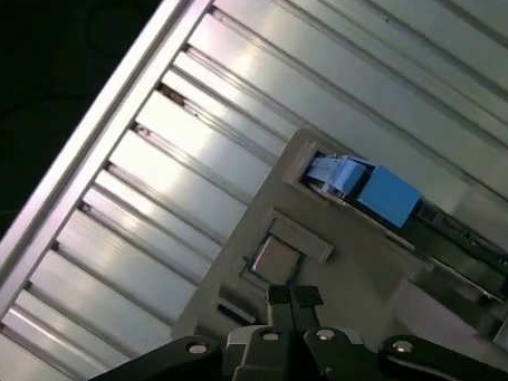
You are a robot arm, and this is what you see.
Planning a pinch grasp on the disk at (387,194): how wide is it?
For the disk at (387,194), the width is 2.7 cm.

